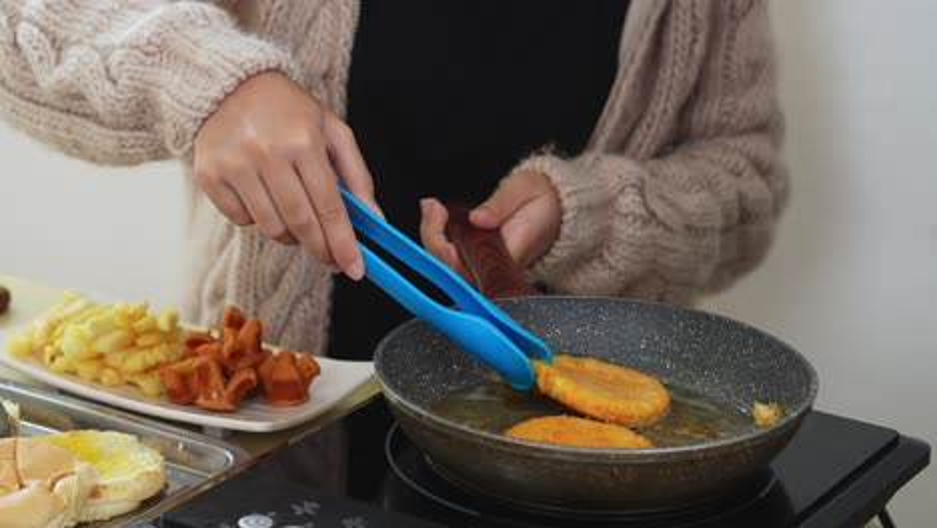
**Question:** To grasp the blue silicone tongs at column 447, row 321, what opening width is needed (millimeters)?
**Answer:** approximately 33 millimeters

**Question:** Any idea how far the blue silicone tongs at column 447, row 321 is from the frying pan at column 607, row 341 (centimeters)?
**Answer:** approximately 15.5 centimeters

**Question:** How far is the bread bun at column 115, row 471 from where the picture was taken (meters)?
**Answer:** approximately 1.152 meters

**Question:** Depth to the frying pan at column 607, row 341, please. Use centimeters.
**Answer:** approximately 125.9 centimeters

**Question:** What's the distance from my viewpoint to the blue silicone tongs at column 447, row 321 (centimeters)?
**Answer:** approximately 114.5 centimeters

